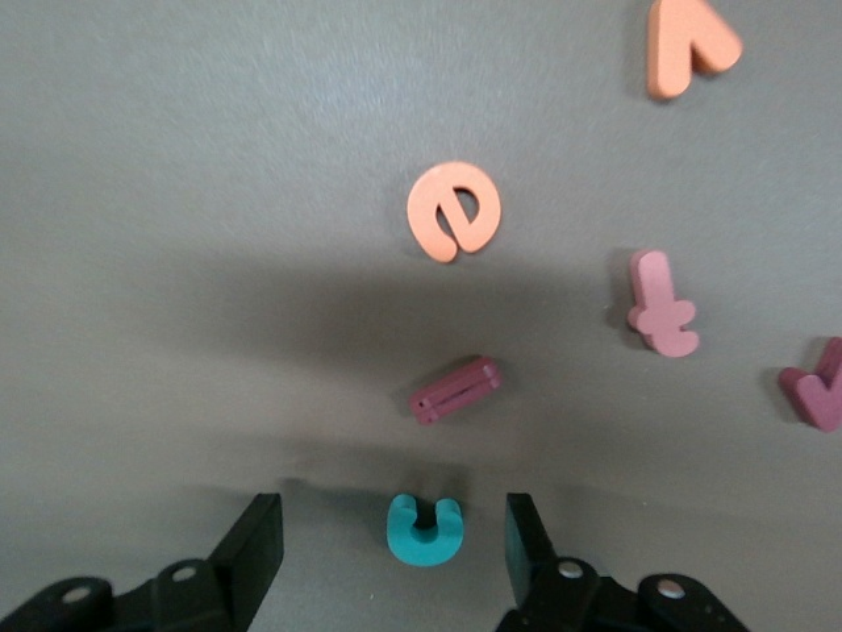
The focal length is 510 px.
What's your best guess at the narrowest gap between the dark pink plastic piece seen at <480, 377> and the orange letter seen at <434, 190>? approx. 3.1 centimetres
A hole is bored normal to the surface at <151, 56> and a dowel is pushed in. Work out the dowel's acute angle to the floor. approx. 90 degrees
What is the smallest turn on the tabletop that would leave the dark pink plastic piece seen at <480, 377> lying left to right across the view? approx. 30 degrees
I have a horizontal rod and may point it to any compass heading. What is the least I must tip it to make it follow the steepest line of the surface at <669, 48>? approx. 2 degrees
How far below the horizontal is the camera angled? approx. 77 degrees
